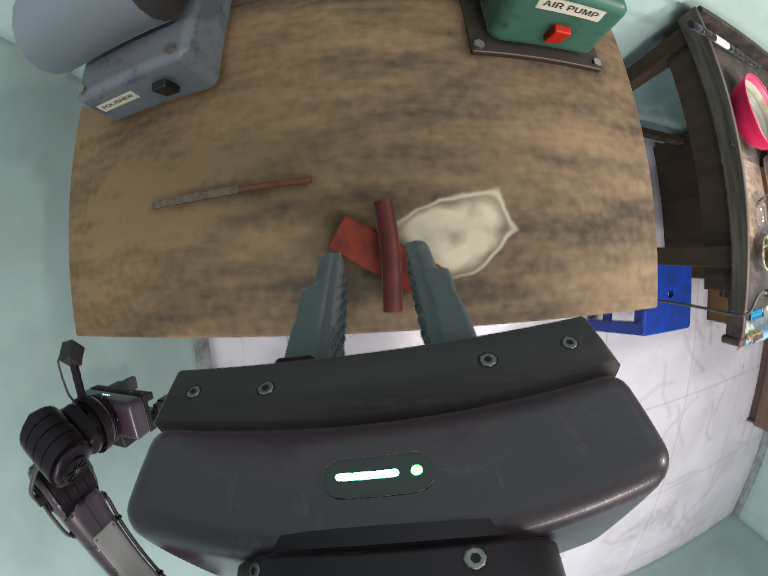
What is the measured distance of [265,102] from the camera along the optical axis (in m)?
0.252

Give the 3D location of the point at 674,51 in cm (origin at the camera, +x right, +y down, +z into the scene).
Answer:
(59.6, -48.5, 38.1)

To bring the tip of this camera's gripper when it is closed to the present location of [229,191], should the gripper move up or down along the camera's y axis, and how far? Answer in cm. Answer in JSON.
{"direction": "up", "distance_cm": 7.0}

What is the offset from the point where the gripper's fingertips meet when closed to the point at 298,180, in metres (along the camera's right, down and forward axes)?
(-0.064, -0.074, 0.088)

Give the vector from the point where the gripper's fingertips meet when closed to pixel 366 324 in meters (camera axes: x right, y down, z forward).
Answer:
(-0.010, 0.040, 0.102)

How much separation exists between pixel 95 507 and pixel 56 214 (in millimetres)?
595

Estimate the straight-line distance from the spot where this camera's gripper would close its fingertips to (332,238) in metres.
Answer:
0.088

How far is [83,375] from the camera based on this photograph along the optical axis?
0.527 metres

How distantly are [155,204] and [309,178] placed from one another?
154 mm

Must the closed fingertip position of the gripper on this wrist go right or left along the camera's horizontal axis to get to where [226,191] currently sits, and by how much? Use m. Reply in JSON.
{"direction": "left", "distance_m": 0.129}

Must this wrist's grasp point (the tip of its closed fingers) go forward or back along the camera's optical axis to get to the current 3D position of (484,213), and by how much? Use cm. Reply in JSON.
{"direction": "forward", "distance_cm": 9.3}

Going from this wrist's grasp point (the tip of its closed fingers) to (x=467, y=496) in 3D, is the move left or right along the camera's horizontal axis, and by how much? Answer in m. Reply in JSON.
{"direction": "right", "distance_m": 0.017}

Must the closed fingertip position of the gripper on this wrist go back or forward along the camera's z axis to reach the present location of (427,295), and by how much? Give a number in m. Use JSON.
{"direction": "back", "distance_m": 0.046}

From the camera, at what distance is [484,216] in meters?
0.257

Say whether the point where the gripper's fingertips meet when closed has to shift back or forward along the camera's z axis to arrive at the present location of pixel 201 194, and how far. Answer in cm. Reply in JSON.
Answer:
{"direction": "forward", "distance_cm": 9.2}

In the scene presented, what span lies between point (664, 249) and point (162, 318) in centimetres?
88.7

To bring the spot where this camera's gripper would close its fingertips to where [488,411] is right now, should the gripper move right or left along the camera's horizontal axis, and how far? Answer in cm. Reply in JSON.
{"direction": "right", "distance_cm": 2.4}

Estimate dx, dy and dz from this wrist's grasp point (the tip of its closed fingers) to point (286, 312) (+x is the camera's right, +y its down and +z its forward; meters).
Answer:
(-0.075, 0.031, 0.102)

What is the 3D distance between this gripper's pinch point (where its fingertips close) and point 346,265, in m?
0.102

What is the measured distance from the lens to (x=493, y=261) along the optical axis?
26.0 cm
